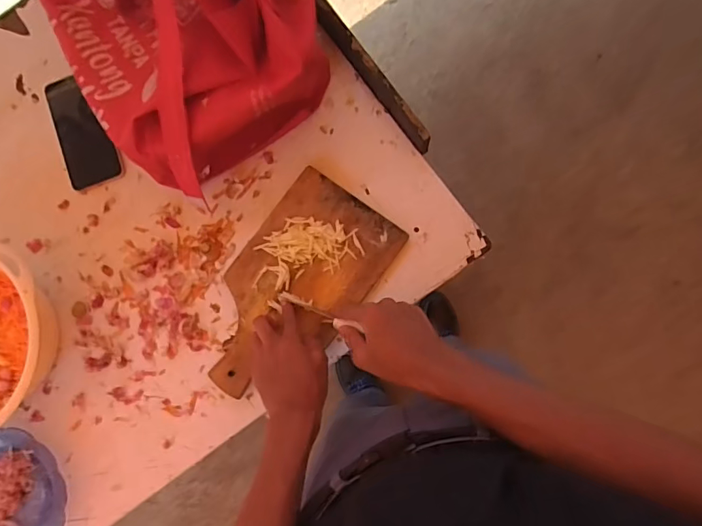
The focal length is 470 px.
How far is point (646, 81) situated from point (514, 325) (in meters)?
0.78

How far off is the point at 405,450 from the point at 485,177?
3.467ft

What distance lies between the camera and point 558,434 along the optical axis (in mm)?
363

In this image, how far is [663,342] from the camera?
1.35m

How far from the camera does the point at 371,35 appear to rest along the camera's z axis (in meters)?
1.45

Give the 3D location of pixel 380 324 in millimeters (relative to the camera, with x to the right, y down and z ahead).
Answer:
(31, 64, 495)

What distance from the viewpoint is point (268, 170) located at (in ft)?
2.12

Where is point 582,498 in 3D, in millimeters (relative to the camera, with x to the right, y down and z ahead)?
(144, 146, 294)

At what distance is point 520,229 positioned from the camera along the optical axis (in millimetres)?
1326

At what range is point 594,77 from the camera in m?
1.37

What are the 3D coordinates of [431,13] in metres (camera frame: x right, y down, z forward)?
(0.243, -0.757, 1.435)

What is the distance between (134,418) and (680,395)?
4.752 ft

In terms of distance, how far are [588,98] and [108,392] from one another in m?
1.38

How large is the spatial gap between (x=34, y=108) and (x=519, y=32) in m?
1.30

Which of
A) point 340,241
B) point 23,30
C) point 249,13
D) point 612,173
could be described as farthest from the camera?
point 612,173

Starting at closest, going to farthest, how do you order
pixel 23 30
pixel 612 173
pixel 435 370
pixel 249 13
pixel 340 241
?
pixel 435 370
pixel 249 13
pixel 340 241
pixel 23 30
pixel 612 173

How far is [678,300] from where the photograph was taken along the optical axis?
1336 millimetres

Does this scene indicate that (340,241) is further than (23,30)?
No

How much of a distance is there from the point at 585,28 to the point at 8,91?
4.874 ft

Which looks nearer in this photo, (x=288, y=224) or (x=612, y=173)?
(x=288, y=224)

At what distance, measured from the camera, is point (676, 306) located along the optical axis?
1338 millimetres

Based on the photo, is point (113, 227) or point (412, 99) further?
point (412, 99)

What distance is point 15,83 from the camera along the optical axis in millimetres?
688
